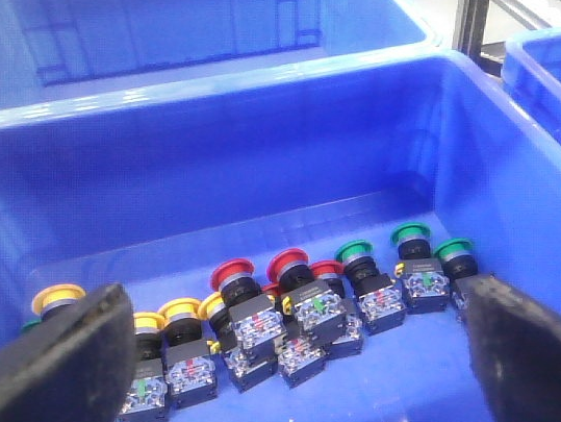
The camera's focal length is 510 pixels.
Tell me the distance from the camera to the surface at (x=412, y=79).
0.445 meters
Along the viewing direction, how far away is the surface at (x=227, y=60)?
0.733 meters
Give the depth of the surface at (x=517, y=11) relative to the camera.
0.903 meters
What is the distance between the camera and the surface at (x=60, y=95)?
0.680 meters
The surface at (x=199, y=29) is how far from the camera?
0.697 meters
the surface at (x=514, y=68) further than 1 meter from cam
no
